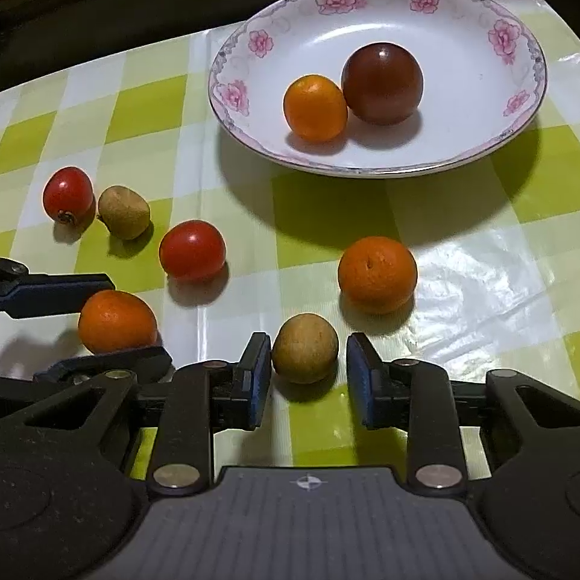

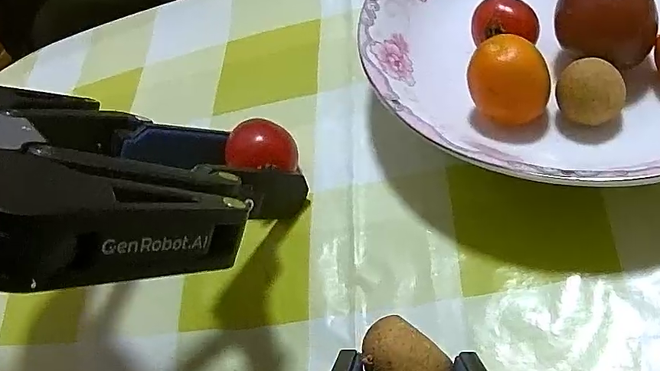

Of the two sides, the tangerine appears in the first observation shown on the left.
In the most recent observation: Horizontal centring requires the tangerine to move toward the left.
